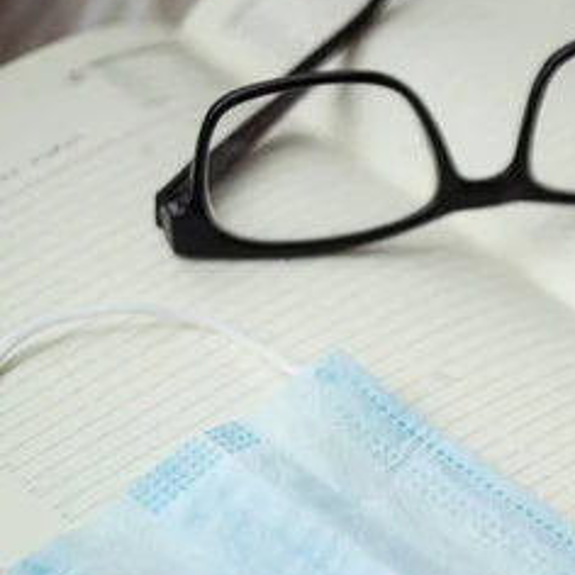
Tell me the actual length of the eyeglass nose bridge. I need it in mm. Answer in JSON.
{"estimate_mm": 20}

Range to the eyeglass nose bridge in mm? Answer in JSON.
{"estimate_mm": 631}

